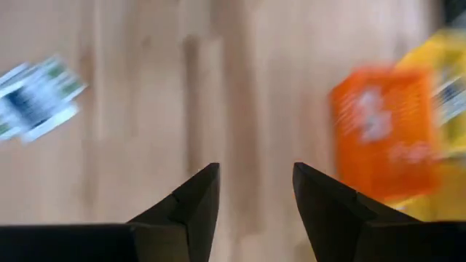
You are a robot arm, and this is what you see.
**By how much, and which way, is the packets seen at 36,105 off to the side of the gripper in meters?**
0.199 m to the left

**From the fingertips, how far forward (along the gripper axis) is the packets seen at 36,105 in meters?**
0.116 m

